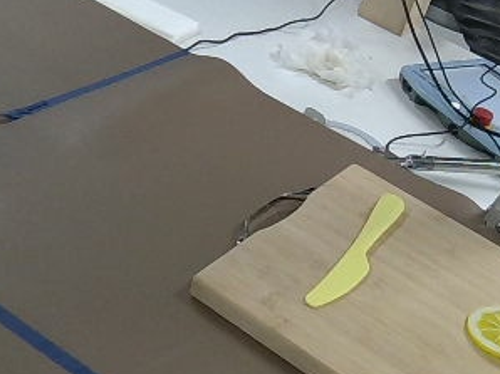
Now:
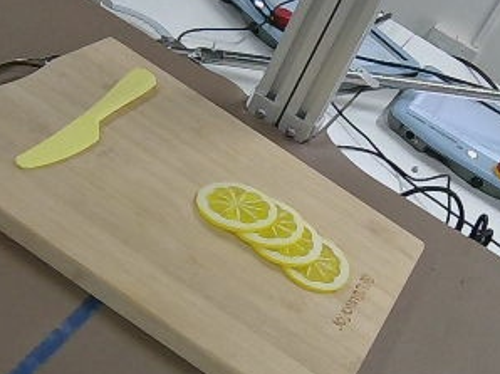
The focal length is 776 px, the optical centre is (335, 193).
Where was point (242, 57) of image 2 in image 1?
[452, 162]
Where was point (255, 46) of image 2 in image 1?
[456, 147]
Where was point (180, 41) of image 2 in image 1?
[389, 149]
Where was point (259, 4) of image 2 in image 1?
[457, 105]
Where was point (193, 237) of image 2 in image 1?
[473, 368]
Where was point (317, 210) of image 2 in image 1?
out of view
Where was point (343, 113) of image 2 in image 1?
out of view
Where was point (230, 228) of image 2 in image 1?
out of view
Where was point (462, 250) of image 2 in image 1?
out of view
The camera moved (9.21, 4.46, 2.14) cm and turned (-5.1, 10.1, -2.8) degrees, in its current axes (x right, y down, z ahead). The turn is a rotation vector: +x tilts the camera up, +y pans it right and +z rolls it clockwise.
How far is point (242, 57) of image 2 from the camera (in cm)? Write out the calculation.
Same point in image 1: (452, 162)
Lens distortion: small
Corrected for the turn = (452, 162) rotated by (5.1, -10.1, 2.8) degrees = (318, 95)
Disparity in x = 318 - 242 = 76 px
Pixels from centre = 318 - 335 = -17 px
Depth = (focal length × move right - pixels from centre × move ahead) / disparity = (776 × 9.21 - (-17) × 2.14) / 76 = (7146.96 - (-36.38)) / 76 = 7183.34 / 76 = 94.5 cm
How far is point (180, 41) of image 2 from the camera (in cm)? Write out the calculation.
Same point in image 1: (389, 149)
Lens distortion: small
Corrected for the turn = (389, 149) rotated by (5.1, -10.1, 2.8) degrees = (255, 78)
Disparity in x = 255 - 180 = 75 px
Pixels from centre = 255 - 335 = -80 px
Depth = (focal length × move right - pixels from centre × move ahead) / disparity = (776 × 9.21 - (-80) × 2.14) / 75 = (7146.96 - (-171.2)) / 75 = 7318.16 / 75 = 97.6 cm
